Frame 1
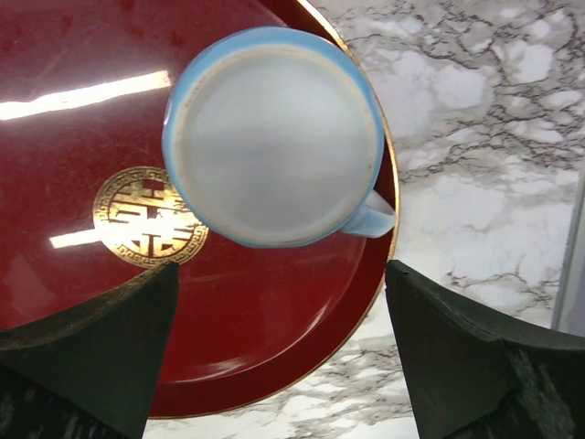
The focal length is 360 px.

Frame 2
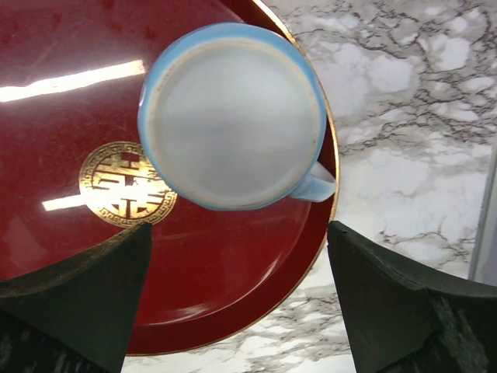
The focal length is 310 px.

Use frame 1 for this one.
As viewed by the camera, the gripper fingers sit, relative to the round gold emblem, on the right.
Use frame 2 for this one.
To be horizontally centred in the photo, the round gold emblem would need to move right.
